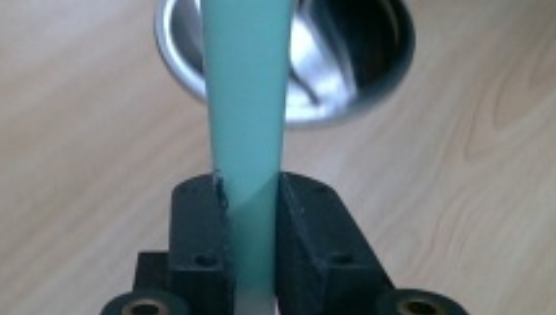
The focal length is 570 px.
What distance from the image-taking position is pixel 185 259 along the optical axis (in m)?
0.075

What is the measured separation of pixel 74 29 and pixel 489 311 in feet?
0.846

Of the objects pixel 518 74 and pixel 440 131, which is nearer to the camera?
pixel 440 131

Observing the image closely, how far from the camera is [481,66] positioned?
0.335m

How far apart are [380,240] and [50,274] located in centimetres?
15.0

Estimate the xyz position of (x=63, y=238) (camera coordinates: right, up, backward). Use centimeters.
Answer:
(-9.8, -3.7, -24.6)

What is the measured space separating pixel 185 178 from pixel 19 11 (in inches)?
5.99

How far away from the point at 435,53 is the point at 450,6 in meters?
0.041

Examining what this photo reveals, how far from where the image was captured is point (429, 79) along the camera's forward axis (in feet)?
1.069

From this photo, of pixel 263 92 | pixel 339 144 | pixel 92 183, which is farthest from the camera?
pixel 339 144

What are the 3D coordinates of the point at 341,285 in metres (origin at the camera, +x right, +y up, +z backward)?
(0.008, -0.017, -0.075)

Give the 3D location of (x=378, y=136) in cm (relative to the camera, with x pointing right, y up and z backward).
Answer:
(4.9, 1.0, -30.0)

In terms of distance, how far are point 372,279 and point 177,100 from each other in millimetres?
235

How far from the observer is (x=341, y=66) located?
317mm

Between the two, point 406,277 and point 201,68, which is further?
point 201,68

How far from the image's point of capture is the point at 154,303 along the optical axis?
0.070 metres

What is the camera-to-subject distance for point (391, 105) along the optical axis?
0.312 metres

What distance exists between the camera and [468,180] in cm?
29.1

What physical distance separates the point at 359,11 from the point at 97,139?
0.168m

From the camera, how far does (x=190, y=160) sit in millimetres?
278

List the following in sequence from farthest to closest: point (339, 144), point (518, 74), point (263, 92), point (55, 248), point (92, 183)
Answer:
1. point (518, 74)
2. point (339, 144)
3. point (92, 183)
4. point (55, 248)
5. point (263, 92)

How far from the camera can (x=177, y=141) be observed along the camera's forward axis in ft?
0.928

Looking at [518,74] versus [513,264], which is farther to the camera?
[518,74]
